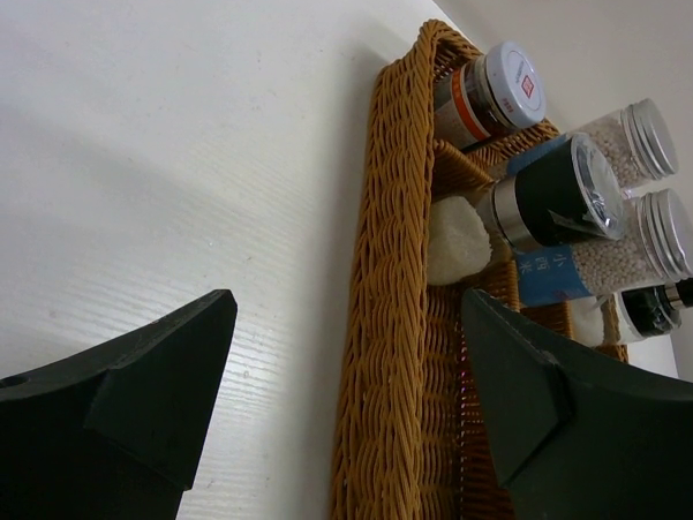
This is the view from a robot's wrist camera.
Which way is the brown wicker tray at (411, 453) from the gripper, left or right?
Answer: right
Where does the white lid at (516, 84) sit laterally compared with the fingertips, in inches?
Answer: right by 4.3 inches
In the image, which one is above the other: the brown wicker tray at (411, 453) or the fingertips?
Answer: the fingertips
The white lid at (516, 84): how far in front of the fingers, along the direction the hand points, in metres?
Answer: ~0.194 metres
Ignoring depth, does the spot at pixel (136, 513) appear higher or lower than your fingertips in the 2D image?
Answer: lower
